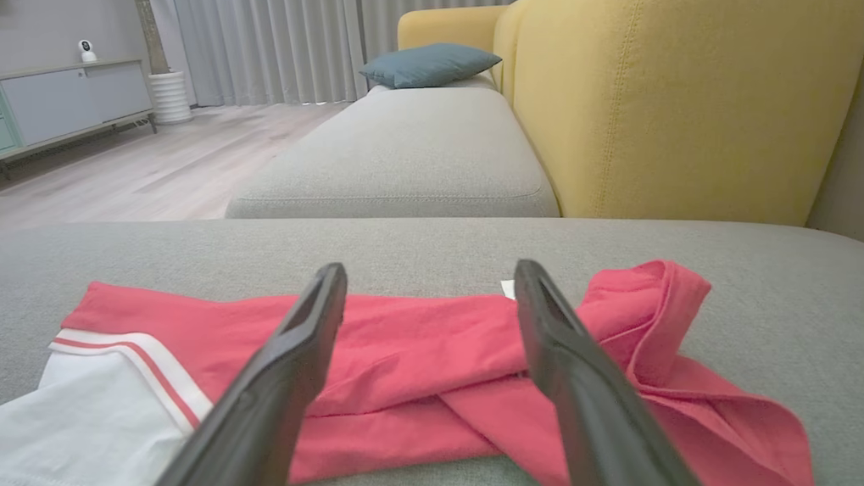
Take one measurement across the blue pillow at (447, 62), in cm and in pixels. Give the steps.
Physical size ≈ 53.4 cm
Edge pixels: (368, 78), (492, 54)
Size in pixels = sqrt((492 - 368)^2 + (78 - 54)^2) = 126 px
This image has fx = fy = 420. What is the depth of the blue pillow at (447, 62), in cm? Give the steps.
Depth = focal length * physical size / size in pixels = 420 * 53.4 / 126 = 178.0 cm
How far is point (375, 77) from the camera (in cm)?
181.0
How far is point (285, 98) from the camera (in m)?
3.79
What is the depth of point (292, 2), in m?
3.42
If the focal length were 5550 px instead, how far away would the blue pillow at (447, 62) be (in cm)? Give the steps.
Depth = focal length * physical size / size in pixels = 5550 * 53.4 / 126 = 2352.1 cm
